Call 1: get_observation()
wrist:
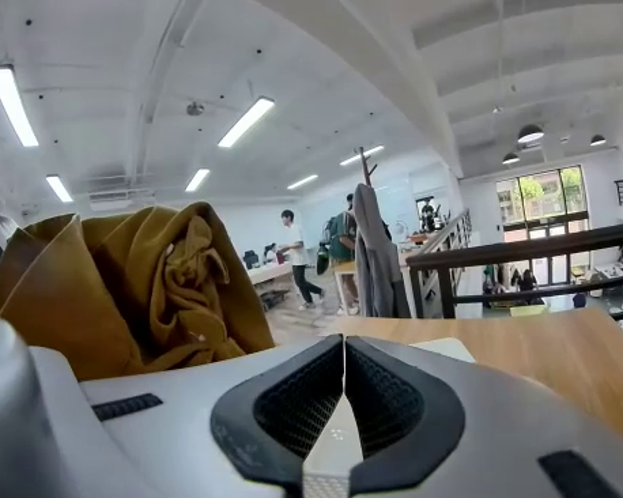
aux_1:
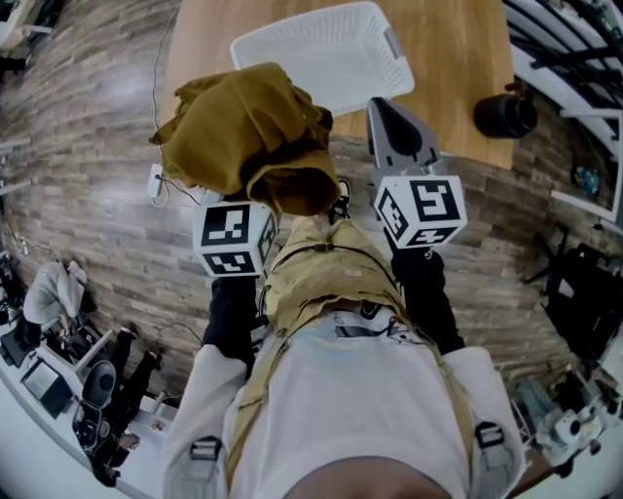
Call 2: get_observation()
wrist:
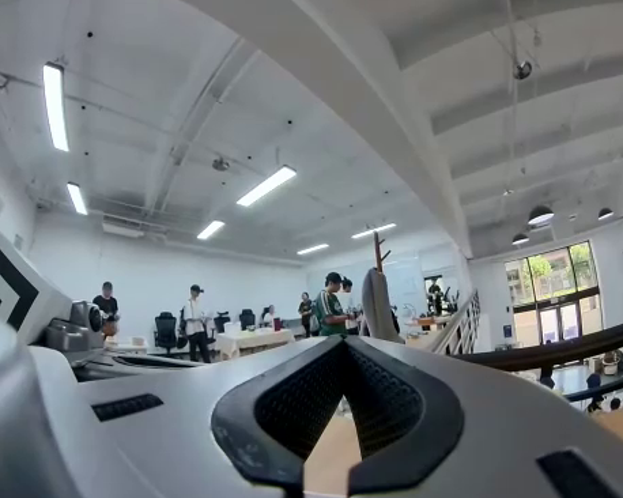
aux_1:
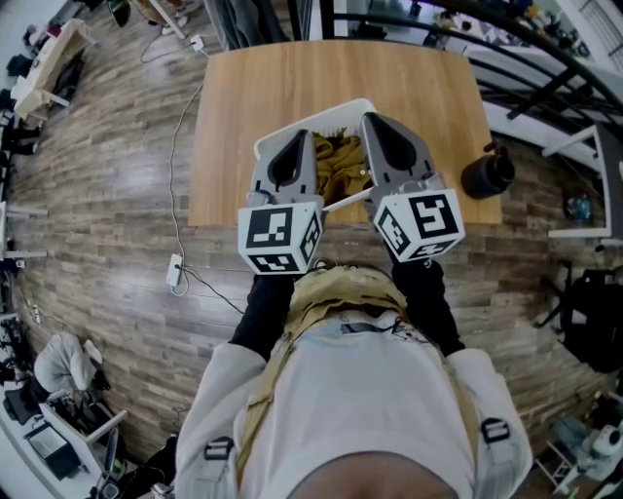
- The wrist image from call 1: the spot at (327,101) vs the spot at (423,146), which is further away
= spot at (423,146)
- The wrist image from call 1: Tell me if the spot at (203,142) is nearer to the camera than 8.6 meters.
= yes
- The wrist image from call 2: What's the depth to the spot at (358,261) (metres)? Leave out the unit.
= 5.79
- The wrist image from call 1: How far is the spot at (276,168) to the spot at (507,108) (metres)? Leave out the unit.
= 6.67
